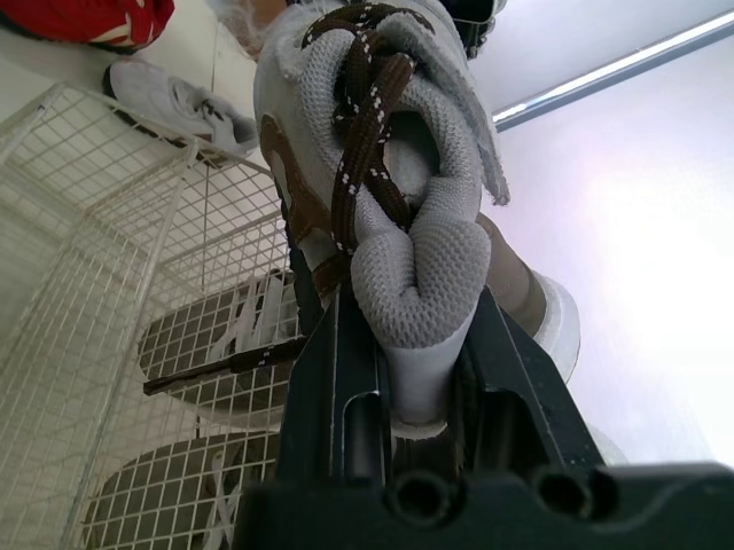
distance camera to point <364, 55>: 3.1 in.
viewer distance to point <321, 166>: 3.2 in.
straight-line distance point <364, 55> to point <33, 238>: 12.8 in.
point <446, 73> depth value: 3.1 in.
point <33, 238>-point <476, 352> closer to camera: Point <476, 352>.
